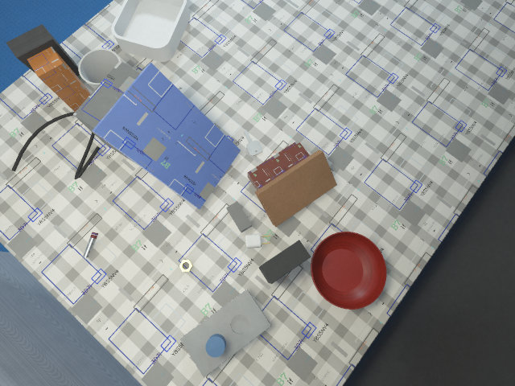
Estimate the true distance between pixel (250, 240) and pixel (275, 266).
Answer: around 0.095 m
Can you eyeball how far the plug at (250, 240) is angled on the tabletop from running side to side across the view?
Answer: around 6 degrees
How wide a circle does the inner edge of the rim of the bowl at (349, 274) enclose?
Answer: around 0.122 m
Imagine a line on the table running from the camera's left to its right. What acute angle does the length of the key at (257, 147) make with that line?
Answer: around 65 degrees
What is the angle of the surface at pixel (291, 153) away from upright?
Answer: around 90 degrees
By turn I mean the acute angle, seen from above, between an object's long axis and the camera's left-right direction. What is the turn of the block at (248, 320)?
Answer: around 35 degrees
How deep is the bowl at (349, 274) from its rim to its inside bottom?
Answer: around 0.036 m
